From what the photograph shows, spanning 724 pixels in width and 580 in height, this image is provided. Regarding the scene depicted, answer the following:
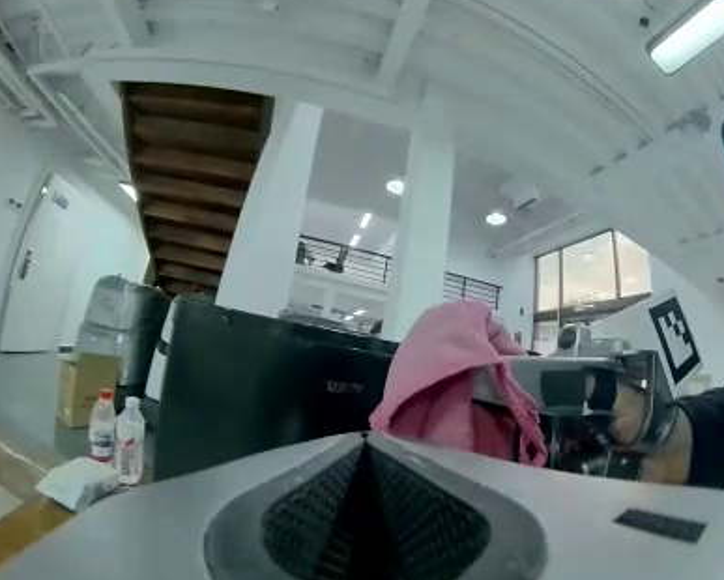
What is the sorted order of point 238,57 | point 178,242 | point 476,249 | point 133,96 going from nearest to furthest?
point 238,57 < point 133,96 < point 178,242 < point 476,249

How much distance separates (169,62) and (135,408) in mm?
1988

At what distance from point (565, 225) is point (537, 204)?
2.771ft

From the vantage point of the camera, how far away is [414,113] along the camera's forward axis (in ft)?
5.212

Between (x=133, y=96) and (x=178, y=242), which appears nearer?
(x=133, y=96)

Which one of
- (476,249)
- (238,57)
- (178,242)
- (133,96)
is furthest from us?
(476,249)

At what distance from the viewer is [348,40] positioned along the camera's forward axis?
1.384 m

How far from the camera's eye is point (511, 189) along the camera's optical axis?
538.4 centimetres

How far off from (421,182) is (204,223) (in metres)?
2.088

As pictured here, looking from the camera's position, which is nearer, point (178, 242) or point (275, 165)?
point (275, 165)

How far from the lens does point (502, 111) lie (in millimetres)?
1668

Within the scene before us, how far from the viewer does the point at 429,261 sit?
4.469 ft

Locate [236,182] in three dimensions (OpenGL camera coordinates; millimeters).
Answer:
(-1080, 935, -2252)

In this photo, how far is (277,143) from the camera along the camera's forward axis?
1.558 meters

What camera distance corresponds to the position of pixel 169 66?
4.328 ft

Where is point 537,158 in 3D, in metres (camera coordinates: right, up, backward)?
(1.274, 0.963, -1.765)

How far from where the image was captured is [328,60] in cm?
147.1

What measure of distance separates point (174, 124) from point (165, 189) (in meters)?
0.610

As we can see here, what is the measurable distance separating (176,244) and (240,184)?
1130mm

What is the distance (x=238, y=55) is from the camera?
1.345 metres

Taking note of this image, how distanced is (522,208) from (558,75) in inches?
205.43

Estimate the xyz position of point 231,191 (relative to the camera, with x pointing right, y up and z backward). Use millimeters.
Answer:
(-1167, 884, -2332)

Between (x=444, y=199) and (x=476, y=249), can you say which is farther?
(x=476, y=249)
